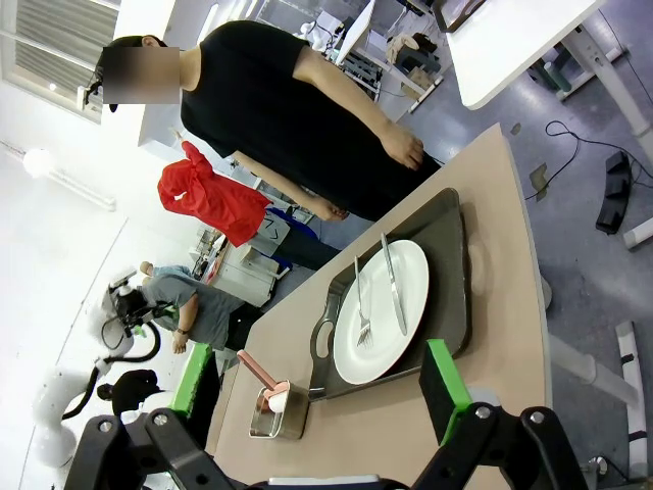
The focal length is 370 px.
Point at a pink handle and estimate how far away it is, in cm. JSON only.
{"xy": [243, 356], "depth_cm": 75.5}
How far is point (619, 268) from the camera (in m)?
0.993
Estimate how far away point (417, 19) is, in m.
3.788
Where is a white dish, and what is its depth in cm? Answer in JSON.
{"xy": [361, 362], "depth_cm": 58.5}
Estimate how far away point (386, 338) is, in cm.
56.5
